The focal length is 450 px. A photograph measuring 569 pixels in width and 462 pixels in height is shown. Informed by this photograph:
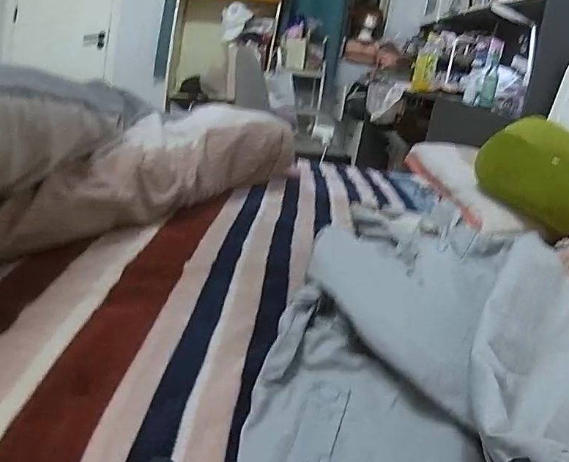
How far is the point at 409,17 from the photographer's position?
283.1 centimetres

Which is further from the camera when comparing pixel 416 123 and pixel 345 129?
pixel 345 129

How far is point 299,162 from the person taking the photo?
134.5 centimetres

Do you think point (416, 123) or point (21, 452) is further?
point (416, 123)

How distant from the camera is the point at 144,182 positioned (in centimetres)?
68.6

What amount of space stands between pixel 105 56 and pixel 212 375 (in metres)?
3.067

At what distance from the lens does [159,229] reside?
0.703 m

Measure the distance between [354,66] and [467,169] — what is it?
6.427ft

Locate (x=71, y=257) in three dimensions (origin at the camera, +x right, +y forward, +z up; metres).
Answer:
(-0.294, 0.574, -0.022)

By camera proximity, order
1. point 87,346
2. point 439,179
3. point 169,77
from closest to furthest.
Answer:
point 87,346, point 439,179, point 169,77

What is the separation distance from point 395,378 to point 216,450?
0.573 ft

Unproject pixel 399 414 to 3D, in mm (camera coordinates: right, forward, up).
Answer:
(94, 337, -149)

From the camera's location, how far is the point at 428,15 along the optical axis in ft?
8.835

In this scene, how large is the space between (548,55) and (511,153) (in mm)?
776

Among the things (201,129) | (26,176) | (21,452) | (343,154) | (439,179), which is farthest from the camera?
(343,154)

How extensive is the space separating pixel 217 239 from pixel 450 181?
0.728 metres

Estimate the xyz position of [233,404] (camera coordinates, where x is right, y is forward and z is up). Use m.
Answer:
(-0.044, 0.347, -0.139)

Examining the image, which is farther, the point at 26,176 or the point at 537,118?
the point at 537,118

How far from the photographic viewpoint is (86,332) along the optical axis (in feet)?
1.363

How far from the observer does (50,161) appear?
0.530 m

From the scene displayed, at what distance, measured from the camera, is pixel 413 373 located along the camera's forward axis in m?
0.365

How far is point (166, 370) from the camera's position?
1.243 feet

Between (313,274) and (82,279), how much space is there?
282 mm
